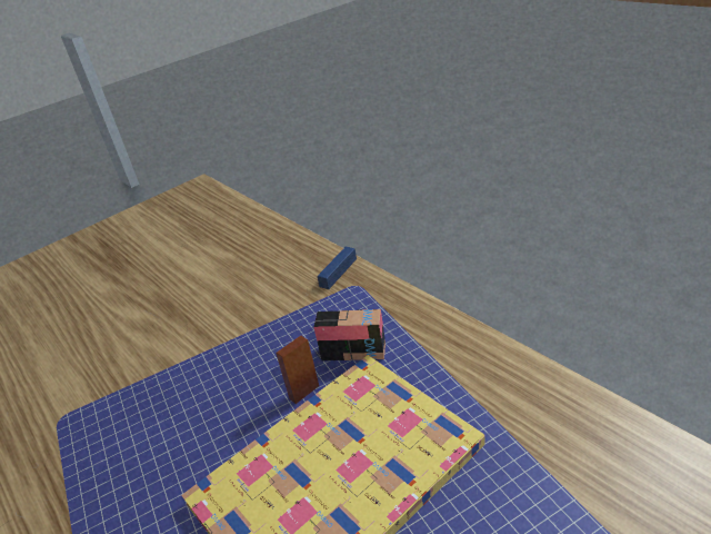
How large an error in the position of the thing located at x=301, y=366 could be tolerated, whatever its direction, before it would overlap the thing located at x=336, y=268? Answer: ~15.3 cm.
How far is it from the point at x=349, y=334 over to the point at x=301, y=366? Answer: ~6.3 cm.
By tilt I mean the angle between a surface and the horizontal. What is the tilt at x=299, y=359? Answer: ~90 degrees.
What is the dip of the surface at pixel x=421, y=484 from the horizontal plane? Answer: ~1 degree.
